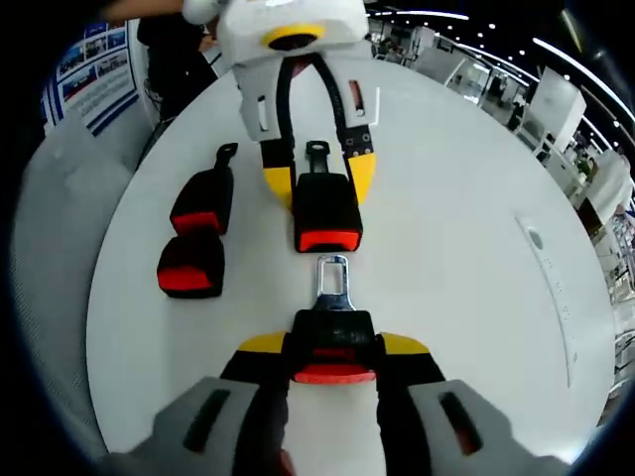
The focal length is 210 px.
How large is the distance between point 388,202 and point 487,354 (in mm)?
179

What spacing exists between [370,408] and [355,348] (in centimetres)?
5.2

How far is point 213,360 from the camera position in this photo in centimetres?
11.4

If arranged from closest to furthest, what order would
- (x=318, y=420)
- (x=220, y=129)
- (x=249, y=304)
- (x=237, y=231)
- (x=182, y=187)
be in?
(x=318, y=420) → (x=249, y=304) → (x=237, y=231) → (x=182, y=187) → (x=220, y=129)

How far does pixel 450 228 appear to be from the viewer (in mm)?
193

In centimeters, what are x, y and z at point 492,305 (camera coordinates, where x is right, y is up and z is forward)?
(16.1, -6.0, 14.7)

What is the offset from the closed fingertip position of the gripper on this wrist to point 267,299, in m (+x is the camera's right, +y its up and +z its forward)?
(-0.045, 0.021, 0.017)

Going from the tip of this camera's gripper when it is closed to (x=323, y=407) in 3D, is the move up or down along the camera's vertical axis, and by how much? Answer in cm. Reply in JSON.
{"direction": "down", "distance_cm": 4.4}

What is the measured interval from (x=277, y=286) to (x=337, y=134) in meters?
0.12

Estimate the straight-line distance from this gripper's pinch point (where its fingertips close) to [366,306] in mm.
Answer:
36

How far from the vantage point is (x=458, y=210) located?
21.0 centimetres

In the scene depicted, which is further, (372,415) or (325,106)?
(325,106)

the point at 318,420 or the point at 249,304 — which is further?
the point at 249,304

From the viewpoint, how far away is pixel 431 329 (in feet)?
0.45

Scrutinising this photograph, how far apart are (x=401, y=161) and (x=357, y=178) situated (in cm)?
13.1

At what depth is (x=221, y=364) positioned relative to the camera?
0.11 metres

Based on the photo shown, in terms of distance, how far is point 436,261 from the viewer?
0.17 m

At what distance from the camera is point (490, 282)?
0.528 feet

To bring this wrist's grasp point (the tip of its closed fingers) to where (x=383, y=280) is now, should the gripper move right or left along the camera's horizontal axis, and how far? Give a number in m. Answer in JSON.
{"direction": "right", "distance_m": 0.042}

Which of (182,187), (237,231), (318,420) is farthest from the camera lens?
(182,187)

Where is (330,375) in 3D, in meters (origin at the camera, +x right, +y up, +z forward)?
(0.003, -0.074, 0.101)

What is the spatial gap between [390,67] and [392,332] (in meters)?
1.34

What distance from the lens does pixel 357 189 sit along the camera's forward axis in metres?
0.17

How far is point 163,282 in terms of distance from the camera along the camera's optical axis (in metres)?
0.11

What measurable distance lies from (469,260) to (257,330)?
0.20m

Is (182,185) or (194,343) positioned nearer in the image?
(194,343)

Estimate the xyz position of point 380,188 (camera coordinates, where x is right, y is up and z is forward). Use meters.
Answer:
(0.060, 0.058, 0.215)
